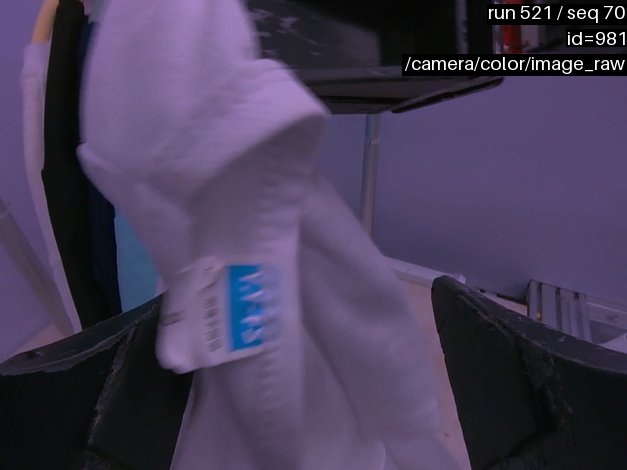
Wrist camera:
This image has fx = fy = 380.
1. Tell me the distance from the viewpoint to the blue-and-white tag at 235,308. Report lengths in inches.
The z-distance from the camera to the blue-and-white tag at 235,308 is 3.2 inches.
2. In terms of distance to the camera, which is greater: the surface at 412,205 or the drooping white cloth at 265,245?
For the surface at 412,205 versus the drooping white cloth at 265,245, the deeper object is the surface at 412,205.
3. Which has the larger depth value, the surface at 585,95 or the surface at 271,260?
Measured from the camera, the farther of the surface at 585,95 and the surface at 271,260 is the surface at 585,95.
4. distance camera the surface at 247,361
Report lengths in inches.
The range from the camera to the surface at 247,361 is 3.3 inches.
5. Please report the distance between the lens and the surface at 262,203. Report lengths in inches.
The range from the camera to the surface at 262,203 is 3.3 inches.
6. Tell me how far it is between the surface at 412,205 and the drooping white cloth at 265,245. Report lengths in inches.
The estimated distance from the drooping white cloth at 265,245 to the surface at 412,205 is 25.1 inches.
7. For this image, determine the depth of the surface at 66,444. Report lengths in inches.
The range from the camera to the surface at 66,444 is 2.7 inches.
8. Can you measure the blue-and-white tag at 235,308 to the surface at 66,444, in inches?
A string stretched from the blue-and-white tag at 235,308 to the surface at 66,444 would measure 1.5 inches.
